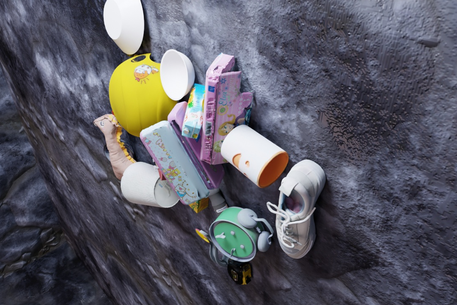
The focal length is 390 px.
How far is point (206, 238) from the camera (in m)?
1.13
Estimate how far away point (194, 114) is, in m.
0.80
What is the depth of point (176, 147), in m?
0.83
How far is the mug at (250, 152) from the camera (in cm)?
75.2
